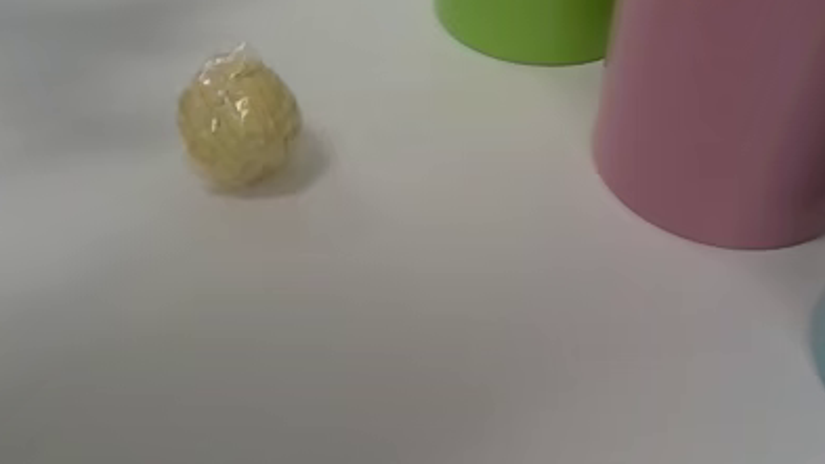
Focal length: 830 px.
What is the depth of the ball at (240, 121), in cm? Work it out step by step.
Actual span: about 6.4 cm
Opposite edges: (195, 167), (283, 79)
Span in pixels = sqrt((283 - 195)^2 + (167 - 79)^2) = 124 px
Distance from the camera = focal length * actual span / span in pixels = 830 * 6.4 / 124 = 42.8 cm
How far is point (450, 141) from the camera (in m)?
0.48
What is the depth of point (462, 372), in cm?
37.2
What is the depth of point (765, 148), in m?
0.38
